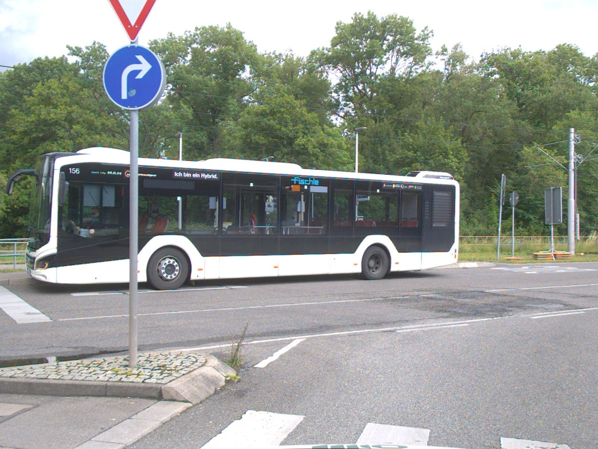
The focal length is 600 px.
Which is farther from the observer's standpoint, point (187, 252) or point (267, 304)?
point (187, 252)

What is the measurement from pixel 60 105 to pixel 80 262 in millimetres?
46050

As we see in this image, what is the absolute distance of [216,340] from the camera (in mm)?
8028

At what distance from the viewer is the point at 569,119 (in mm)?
59090

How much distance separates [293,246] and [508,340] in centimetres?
812

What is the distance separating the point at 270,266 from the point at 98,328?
6.71 metres

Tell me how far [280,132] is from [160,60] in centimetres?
3686

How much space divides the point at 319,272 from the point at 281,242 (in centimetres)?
138

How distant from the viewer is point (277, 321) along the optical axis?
9.63 metres

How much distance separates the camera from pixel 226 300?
40.5 ft

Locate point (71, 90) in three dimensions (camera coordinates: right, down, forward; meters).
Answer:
(-20.60, -11.60, 55.76)

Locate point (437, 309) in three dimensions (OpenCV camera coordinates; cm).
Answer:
(256, 150, 1108)

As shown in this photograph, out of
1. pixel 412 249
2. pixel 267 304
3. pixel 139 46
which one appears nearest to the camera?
pixel 139 46

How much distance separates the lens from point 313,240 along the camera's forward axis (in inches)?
627

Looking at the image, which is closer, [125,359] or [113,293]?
[125,359]

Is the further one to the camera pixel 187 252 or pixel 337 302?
pixel 187 252

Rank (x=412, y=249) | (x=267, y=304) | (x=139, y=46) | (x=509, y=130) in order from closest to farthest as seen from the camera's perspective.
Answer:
(x=139, y=46), (x=267, y=304), (x=412, y=249), (x=509, y=130)

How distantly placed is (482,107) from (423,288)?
4984 cm

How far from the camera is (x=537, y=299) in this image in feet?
41.9

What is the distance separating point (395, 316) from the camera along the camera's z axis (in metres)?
10.3

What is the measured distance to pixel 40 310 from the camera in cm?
1075

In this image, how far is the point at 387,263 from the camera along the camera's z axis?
17225 mm

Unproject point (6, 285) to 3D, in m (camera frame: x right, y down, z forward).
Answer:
(-6.84, 1.36, 14.52)
